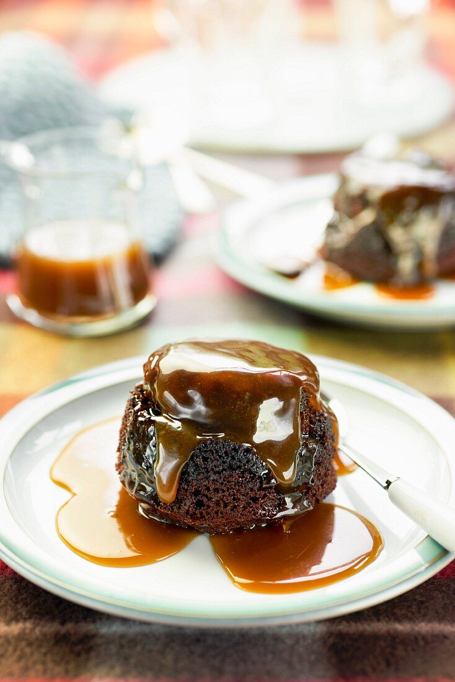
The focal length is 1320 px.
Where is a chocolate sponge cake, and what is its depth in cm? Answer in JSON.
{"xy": [227, 436], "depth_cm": 47.3}
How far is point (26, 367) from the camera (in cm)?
63.1
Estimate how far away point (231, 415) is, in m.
0.472
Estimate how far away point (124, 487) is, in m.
0.495
